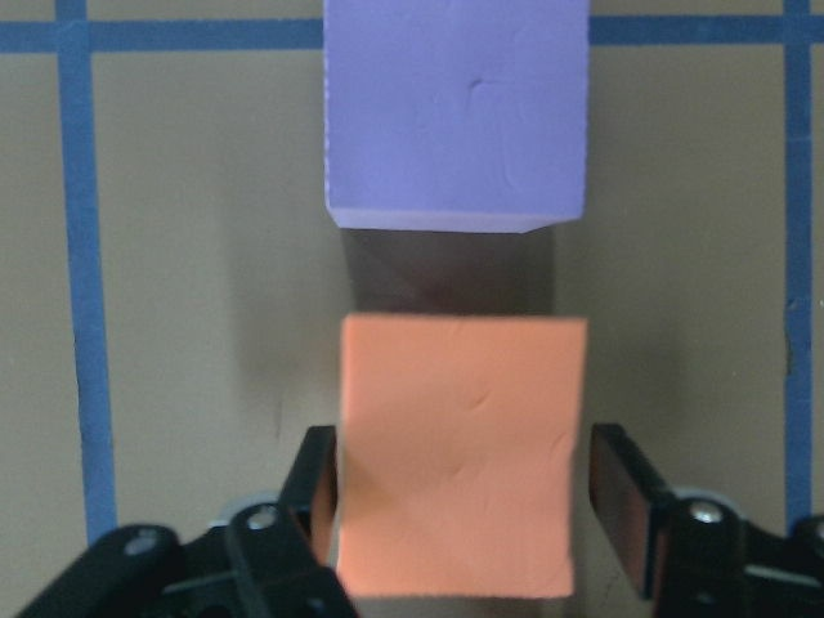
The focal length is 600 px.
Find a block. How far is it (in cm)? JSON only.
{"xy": [461, 406], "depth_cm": 14.4}
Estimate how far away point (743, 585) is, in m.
0.082
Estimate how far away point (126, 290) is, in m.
0.198
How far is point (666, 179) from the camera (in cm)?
20.7
